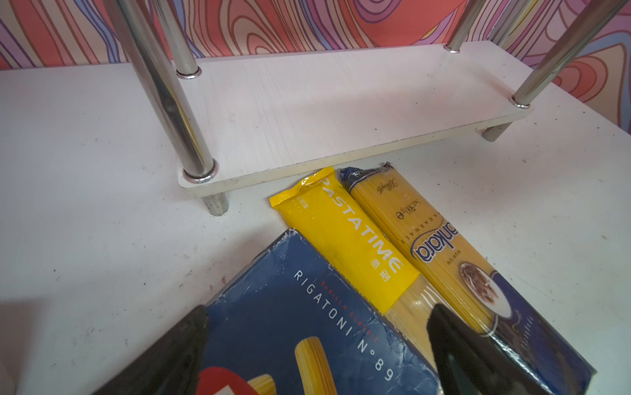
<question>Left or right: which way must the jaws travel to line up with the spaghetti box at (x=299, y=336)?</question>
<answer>Left</answer>
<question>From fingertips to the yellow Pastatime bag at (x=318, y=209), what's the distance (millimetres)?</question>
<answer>153 mm</answer>
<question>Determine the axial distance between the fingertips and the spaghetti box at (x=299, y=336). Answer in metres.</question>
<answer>0.029 m</answer>
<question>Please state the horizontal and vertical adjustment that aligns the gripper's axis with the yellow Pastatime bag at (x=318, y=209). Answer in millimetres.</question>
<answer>Right by 4 mm, down by 36 mm</answer>
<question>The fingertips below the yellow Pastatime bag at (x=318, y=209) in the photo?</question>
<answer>Yes</answer>
